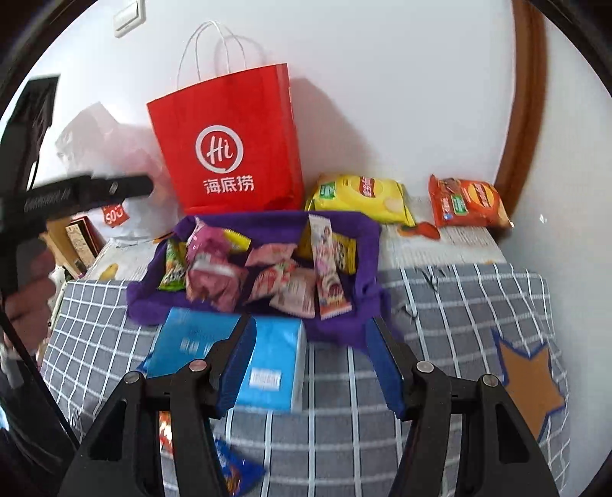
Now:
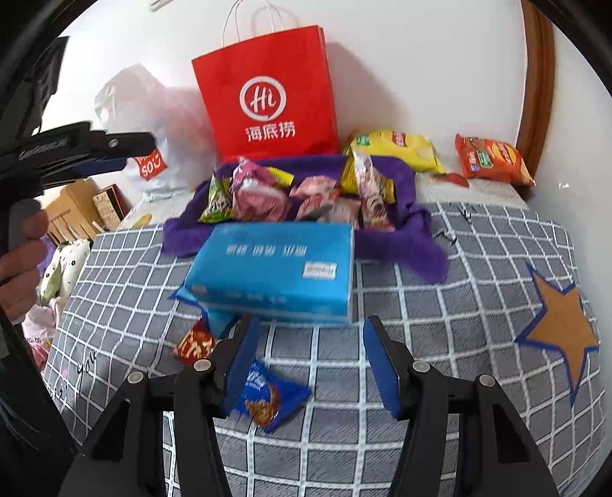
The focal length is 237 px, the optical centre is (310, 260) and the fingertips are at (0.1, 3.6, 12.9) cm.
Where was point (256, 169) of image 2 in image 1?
[211, 237]
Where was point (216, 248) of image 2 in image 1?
[171, 340]
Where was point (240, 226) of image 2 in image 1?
[192, 317]
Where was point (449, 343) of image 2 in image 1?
[396, 429]
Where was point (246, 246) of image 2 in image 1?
[198, 343]
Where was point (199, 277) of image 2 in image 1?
[159, 367]
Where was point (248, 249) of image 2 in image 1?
[200, 346]
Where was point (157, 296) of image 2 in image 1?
[126, 364]
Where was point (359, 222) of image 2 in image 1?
[315, 301]
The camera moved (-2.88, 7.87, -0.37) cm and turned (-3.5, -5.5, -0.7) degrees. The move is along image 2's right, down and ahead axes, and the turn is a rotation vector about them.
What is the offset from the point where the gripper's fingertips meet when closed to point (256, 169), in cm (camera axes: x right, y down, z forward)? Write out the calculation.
Match in image 1: (211, 237)
Lens distortion: too large to triangulate
Depth by eye ≈ 31.8 cm
Right of the camera ≈ -7.8 cm
Down from the camera ≈ -13.1 cm
From the fingertips = (right, down, depth) − fingertips = (-7.8, -13.1, 31.8) − (0.1, 3.6, 12.9) = (-7.9, -16.7, 18.9) cm
Between the fingers? no
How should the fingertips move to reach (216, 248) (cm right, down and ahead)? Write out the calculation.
Match in image 1: (171, 340)
Lens distortion: too large to triangulate
Depth by eye ≈ 22.2 cm
Right of the camera ≈ -9.3 cm
Down from the camera ≈ -1.2 cm
From the fingertips = (right, down, depth) − fingertips = (-9.3, -1.2, 22.2) − (0.1, 3.6, 12.9) = (-9.4, -4.8, 9.3) cm
Between the fingers? no
